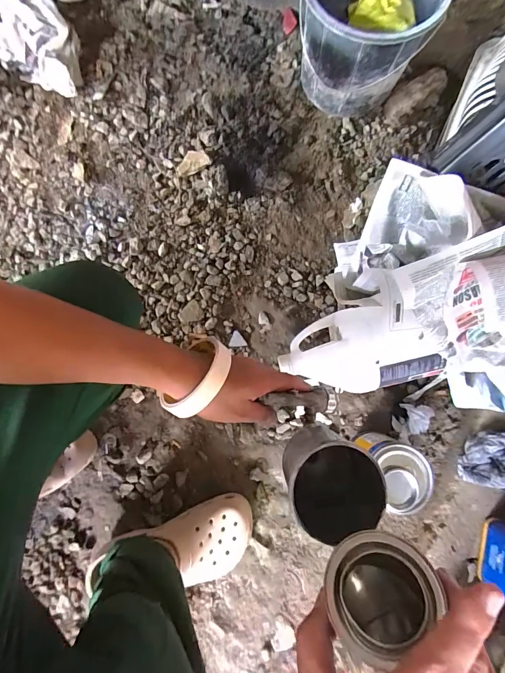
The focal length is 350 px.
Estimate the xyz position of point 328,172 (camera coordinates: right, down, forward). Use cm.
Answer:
(17.4, -37.8, 77.0)

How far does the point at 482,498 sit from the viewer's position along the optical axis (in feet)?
2.045

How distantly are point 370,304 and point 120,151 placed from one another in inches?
26.50

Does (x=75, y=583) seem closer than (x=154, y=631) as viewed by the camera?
No

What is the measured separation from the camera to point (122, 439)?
2.317 feet

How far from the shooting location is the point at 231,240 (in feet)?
2.526

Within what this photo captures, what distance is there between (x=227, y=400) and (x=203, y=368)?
0.131 feet

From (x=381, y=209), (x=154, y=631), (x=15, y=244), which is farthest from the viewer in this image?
(x=15, y=244)

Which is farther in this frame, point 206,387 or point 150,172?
point 150,172

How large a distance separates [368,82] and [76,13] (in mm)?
804

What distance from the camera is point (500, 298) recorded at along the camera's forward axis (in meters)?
0.445

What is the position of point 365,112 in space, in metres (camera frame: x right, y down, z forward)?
(0.260, -0.519, 0.766)

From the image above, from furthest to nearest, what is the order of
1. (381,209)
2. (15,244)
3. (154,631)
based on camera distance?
(15,244)
(381,209)
(154,631)

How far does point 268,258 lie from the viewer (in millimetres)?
769

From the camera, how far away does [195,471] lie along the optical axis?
70.2 cm

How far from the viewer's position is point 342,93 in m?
0.691

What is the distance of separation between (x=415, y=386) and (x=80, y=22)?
3.963 feet

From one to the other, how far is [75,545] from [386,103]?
112.6cm

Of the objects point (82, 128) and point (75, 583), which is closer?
point (75, 583)

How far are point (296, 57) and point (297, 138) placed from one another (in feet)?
0.616

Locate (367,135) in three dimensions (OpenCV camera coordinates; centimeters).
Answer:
(27.0, -47.4, 78.5)

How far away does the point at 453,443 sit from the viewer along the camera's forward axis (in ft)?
2.249

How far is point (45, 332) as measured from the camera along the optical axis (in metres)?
0.318
